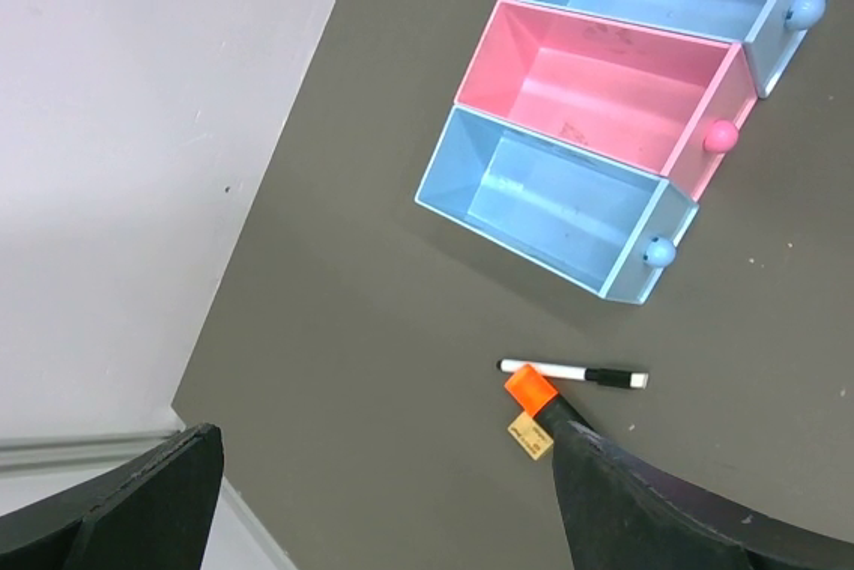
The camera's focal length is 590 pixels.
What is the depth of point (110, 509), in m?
0.093
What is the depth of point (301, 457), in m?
0.608
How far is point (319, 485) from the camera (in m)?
0.591
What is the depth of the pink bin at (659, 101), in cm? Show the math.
Physical size ≈ 18.1 cm
Edges: (487, 28), (737, 130)
Size in pixels = sqrt((737 - 487)^2 + (130 - 28)^2) = 270 px
Depth = focal length * physical size / size in pixels = 590 * 18.1 / 270 = 39.6 cm
